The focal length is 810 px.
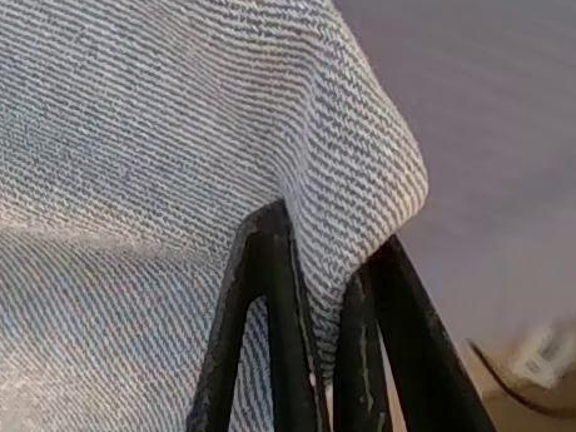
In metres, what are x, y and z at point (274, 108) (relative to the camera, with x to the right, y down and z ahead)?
(-0.003, -0.018, 0.136)

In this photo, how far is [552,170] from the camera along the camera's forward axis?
296 millimetres

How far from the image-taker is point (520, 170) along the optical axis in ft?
0.959

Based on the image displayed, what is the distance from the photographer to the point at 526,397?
3.611ft

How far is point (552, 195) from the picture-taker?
0.300 metres

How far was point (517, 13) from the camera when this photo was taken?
27.0 centimetres

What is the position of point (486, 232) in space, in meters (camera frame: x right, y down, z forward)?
(0.072, 0.006, 0.300)

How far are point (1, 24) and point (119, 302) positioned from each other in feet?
0.193

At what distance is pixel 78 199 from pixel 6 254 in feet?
0.076

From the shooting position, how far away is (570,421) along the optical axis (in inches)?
44.37

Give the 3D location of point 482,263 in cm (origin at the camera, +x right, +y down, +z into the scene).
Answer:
(7.2, 1.8, 30.6)

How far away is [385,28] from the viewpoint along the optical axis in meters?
0.262

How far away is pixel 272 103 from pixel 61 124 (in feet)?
0.151

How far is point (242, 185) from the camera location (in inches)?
5.82

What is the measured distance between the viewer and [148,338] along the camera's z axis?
0.533 ft
